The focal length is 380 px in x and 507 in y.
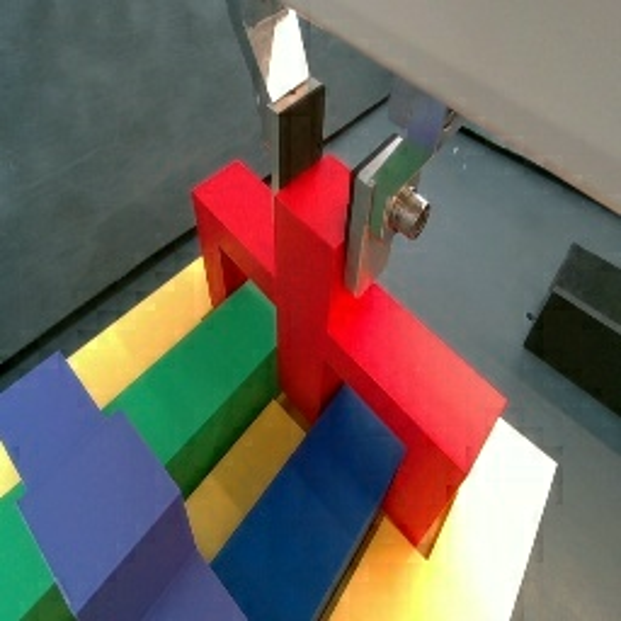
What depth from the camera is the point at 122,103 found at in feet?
1.062

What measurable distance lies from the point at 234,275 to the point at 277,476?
9.9 centimetres

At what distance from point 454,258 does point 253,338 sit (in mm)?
254

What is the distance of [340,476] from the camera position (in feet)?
0.513

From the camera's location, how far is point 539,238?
398 mm

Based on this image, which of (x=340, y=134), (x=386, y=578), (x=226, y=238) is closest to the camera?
(x=386, y=578)

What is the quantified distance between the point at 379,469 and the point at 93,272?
10.19 inches

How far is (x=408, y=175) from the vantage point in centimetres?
11.1

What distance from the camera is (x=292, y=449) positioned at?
0.642 feet

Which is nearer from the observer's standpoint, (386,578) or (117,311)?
(386,578)

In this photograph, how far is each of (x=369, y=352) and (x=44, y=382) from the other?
5.18 inches

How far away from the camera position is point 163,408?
168 mm

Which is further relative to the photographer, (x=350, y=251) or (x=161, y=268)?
(x=161, y=268)

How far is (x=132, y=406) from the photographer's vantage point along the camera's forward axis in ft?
0.546

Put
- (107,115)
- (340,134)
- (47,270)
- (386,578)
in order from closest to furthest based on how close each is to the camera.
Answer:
(386,578) < (47,270) < (107,115) < (340,134)

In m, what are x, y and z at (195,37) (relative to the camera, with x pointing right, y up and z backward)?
(-0.105, 0.201, -0.367)

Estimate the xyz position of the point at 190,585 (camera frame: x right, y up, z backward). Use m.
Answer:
(-0.036, -0.065, -0.120)

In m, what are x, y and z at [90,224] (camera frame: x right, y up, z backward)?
(-0.172, 0.054, -0.305)

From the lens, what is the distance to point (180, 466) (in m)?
0.164

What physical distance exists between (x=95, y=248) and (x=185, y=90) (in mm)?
141

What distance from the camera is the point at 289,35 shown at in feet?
0.397

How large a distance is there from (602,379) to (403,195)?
10.39 inches

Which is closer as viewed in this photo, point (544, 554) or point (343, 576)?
point (343, 576)
